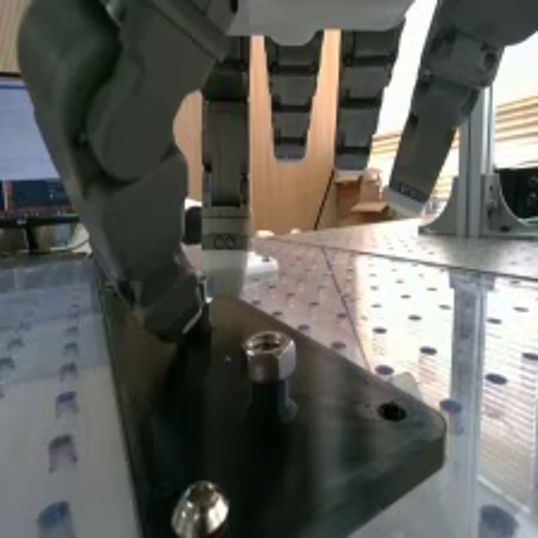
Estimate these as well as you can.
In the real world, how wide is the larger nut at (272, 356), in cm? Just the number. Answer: 1.1
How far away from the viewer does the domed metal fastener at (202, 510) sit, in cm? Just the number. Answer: 5.5
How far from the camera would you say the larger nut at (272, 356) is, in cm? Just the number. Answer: 7.7
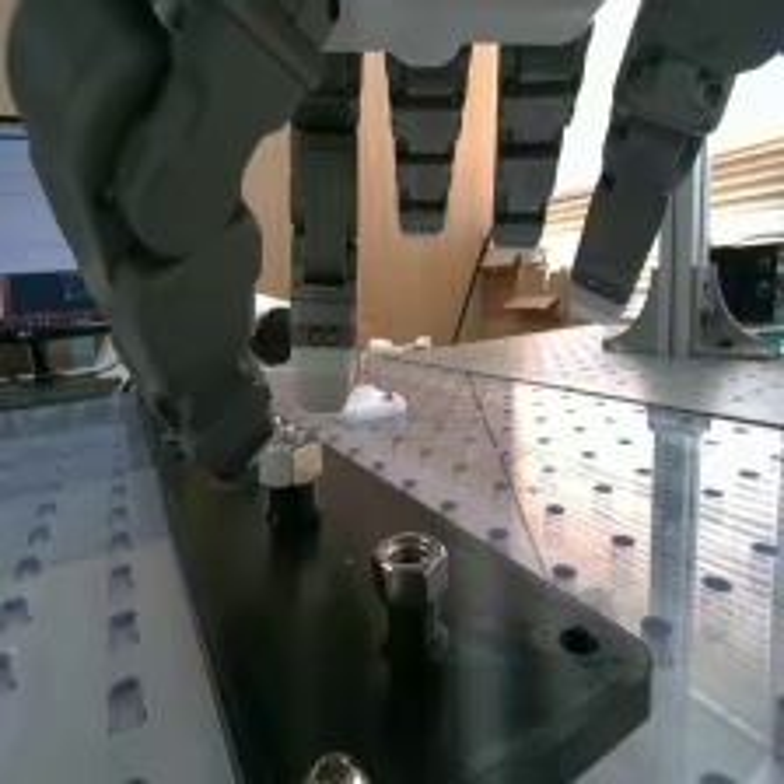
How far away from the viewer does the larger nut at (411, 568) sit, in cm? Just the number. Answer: 8.3
